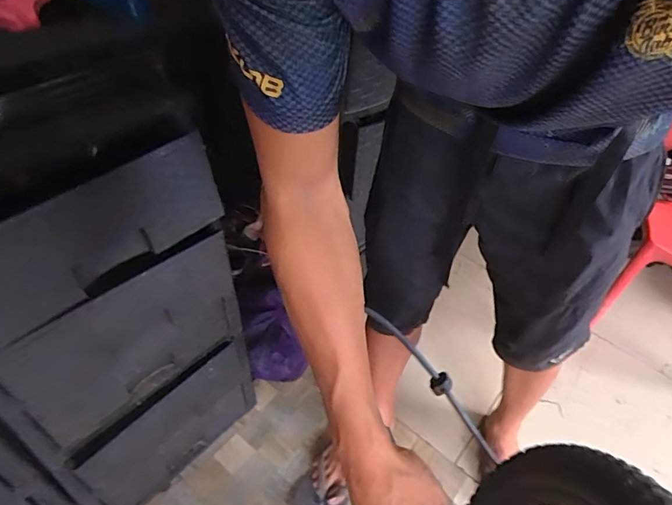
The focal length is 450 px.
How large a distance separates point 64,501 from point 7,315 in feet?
1.396

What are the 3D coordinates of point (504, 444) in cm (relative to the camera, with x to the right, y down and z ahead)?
(36.7, 41.6, 94.4)

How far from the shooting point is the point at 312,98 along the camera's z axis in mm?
315

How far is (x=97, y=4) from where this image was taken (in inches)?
17.98

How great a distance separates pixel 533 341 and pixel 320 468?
0.552 m

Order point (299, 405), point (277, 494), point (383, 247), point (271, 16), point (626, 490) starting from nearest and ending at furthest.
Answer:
1. point (271, 16)
2. point (626, 490)
3. point (383, 247)
4. point (277, 494)
5. point (299, 405)

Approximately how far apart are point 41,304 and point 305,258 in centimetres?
31.2

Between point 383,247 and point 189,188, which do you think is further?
point 383,247

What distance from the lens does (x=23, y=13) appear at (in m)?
0.423

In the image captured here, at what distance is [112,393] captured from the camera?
0.742 m

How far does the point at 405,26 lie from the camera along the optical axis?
0.272 m

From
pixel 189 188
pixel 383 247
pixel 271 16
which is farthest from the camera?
pixel 383 247

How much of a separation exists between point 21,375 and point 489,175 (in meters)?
0.602

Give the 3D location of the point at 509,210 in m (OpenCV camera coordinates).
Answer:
(0.233, -0.056, 0.581)

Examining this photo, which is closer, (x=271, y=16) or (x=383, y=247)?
(x=271, y=16)

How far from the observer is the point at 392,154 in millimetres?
605

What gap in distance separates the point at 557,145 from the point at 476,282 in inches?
33.06

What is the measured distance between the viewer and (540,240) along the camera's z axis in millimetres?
585

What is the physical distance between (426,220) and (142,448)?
2.106 ft

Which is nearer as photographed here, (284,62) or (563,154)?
(284,62)

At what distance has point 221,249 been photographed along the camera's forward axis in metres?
0.698

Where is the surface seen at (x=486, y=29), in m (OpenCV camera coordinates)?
(0.084, -0.123, 0.242)

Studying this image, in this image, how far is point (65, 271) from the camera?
0.508 metres
